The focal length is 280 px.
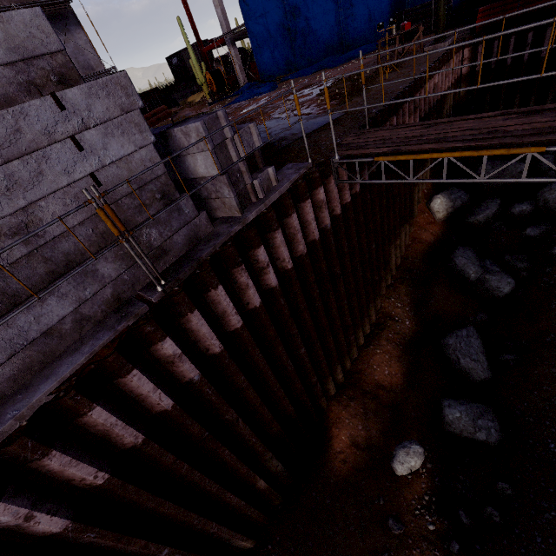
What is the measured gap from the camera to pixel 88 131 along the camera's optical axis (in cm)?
304

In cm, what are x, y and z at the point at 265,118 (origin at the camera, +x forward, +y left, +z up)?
(1083, 49, 621)

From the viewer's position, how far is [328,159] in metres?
5.53

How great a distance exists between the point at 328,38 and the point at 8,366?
80.3ft

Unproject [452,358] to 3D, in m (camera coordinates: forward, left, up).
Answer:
(7.88, -4.94, -2.28)

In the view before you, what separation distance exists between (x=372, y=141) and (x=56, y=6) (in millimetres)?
26584

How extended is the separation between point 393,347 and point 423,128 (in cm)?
647

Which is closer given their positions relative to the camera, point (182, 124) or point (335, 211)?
point (182, 124)

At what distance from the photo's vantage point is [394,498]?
22.1ft

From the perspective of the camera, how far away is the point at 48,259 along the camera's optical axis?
3.02 m

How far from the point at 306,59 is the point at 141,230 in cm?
2346

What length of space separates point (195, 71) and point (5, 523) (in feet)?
109

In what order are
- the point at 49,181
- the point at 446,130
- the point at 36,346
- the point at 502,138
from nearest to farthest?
the point at 49,181 → the point at 36,346 → the point at 502,138 → the point at 446,130

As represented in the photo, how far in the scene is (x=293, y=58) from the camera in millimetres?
21219

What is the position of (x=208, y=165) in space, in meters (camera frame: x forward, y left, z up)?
(4.23, 1.05, 1.71)

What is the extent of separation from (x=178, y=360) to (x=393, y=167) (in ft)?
15.5

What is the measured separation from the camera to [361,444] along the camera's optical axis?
24.9 feet

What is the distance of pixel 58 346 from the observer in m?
3.25

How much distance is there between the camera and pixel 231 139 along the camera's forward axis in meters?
4.34

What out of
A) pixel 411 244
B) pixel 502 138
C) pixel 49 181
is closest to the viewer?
pixel 49 181

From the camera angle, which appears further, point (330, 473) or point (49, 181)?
point (330, 473)

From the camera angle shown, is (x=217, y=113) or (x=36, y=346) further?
(x=217, y=113)

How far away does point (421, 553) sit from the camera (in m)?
5.96
